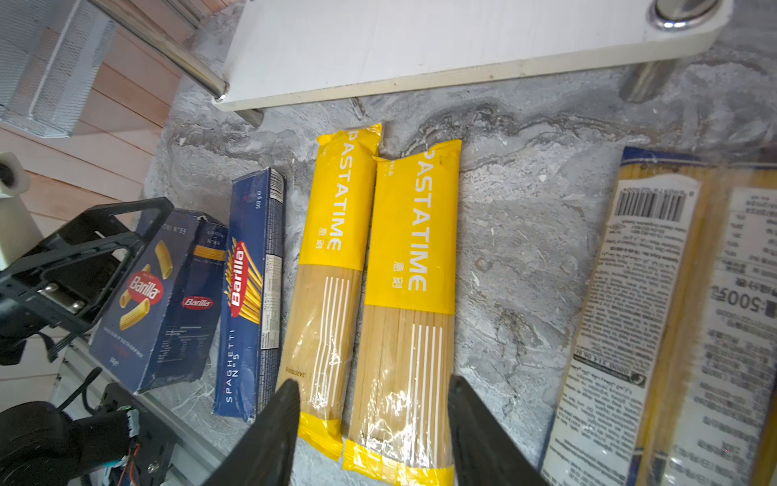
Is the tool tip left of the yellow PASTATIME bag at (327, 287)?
no
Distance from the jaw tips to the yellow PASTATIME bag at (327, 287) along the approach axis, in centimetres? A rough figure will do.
Approx. 16 centimetres.
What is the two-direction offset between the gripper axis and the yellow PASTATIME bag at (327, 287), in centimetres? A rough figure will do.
Left: 4 centimetres, then down: 7 centimetres.
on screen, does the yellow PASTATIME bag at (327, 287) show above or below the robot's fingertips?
Above.
